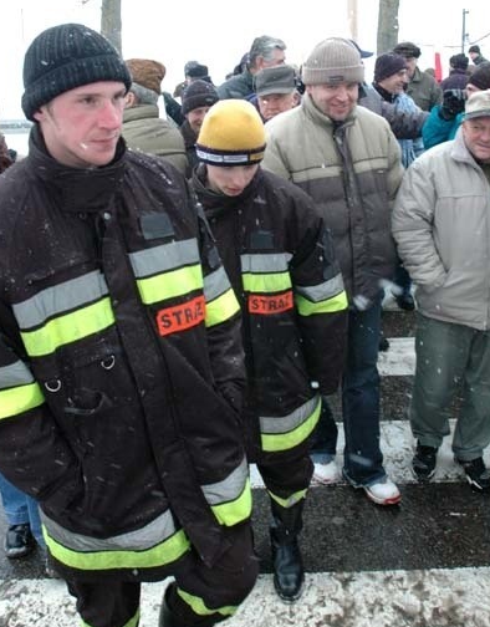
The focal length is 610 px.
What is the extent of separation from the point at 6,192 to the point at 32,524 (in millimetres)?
1836

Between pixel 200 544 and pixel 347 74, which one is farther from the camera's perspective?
pixel 347 74

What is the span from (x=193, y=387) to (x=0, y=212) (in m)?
0.68

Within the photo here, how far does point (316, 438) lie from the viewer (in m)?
3.40

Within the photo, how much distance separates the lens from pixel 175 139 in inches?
147

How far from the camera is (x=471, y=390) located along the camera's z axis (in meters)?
3.24

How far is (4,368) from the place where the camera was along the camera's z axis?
151cm

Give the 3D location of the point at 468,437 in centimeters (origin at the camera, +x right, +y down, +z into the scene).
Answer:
(121, 67, 330)

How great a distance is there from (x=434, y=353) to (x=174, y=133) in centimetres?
203

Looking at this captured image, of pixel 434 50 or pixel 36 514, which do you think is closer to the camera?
pixel 36 514

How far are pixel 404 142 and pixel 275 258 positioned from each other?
12.3 feet

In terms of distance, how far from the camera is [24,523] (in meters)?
2.97

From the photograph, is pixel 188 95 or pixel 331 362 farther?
pixel 188 95

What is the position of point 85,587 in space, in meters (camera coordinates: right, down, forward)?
(-0.48, 0.82, 1.87)

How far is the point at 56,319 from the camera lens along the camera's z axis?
153 cm

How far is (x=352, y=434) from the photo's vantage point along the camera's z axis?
125 inches

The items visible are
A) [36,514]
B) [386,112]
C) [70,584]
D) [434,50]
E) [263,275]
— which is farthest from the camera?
[434,50]

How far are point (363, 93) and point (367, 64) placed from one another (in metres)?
3.46

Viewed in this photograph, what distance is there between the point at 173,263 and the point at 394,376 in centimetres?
316

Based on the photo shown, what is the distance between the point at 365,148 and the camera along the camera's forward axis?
2.83m

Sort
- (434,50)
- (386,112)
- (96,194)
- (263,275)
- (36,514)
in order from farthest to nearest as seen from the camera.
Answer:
(434,50) > (386,112) > (36,514) > (263,275) > (96,194)

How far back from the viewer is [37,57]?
1489mm

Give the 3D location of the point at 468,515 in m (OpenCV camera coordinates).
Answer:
(1.11, 1.00, 3.04)
